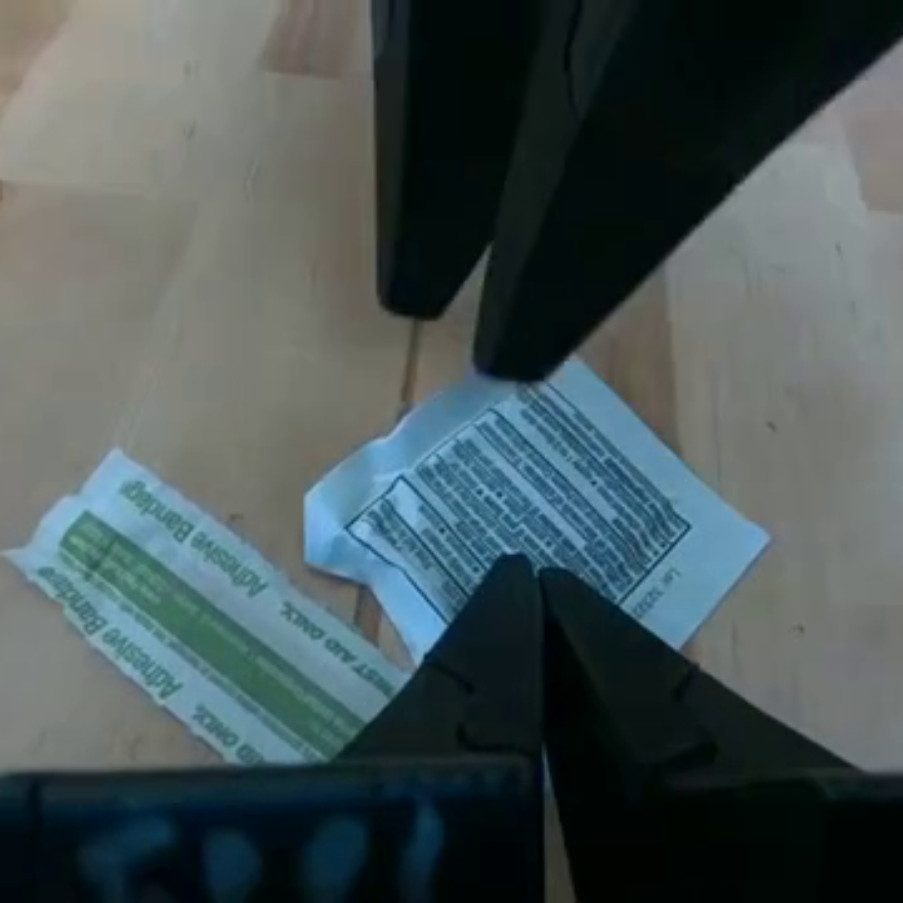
If you kept only the pixel columns with index below width / 2, would the green strip near 131,573 still be visible?
A: no
B: yes
Answer: B
To approach the green strip near 131,573 from its side facing toward the gripper, should you come in from the right or left, in the camera's view?
A: left
B: right
Answer: B
